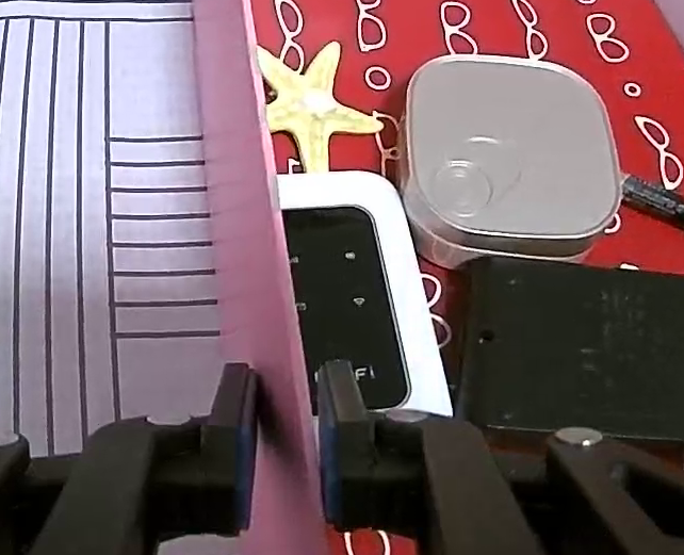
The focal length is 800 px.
In this image, the depth of the point at (x=521, y=105) is roughly twenty-seven centimetres.
The segment joining the point at (x=584, y=15) and the point at (x=521, y=105) has a length of nine centimetres.
From the camera's viewpoint, the closer of the point at (x=673, y=12) and the point at (x=32, y=440) is the point at (x=32, y=440).
Along the camera's viewing axis, the point at (x=158, y=369) is twenty-four centimetres out.
The point at (x=584, y=15) sits thirty-three centimetres from the camera.
